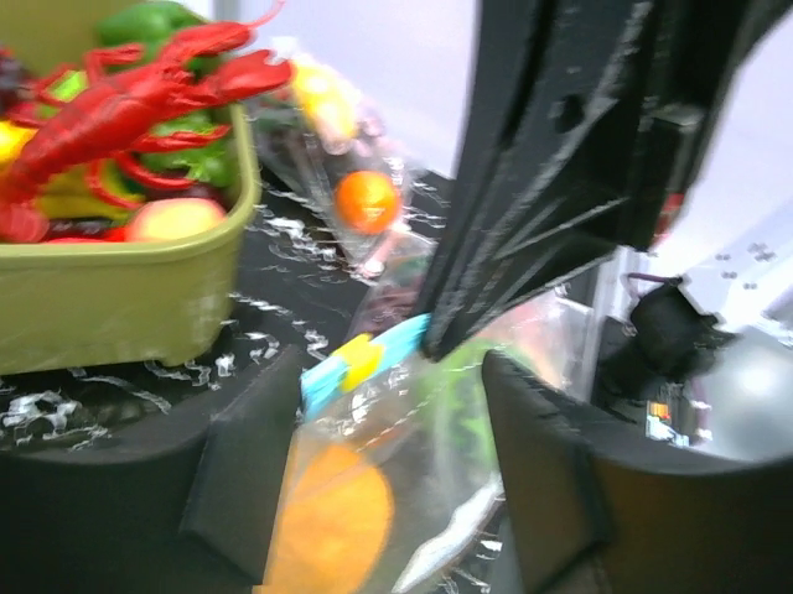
**Question:** If a portrait-mode effect kept the foreground crisp and blurred the background, which of the yellow-orange round fruit @ (367, 197) or the red lobster would end up sharper?
**Answer:** the red lobster

**Question:** If a vertical crop line were drawn between the red lobster and the yellow-orange round fruit @ (367, 197), which side, right or left, should you keep to retain the yellow-orange round fruit @ (367, 197)?
**Answer:** right

**Question:** Suppose the yellow-orange round fruit @ (367, 197) was accidentally set down in the red lobster's spot. To return it, should it go left or right in this view?
**Answer:** right

**Question:** Which of the yellow-orange round fruit @ (367, 197) or the red lobster could a straight wire from the camera reach only using the longer length?
**Answer:** the yellow-orange round fruit

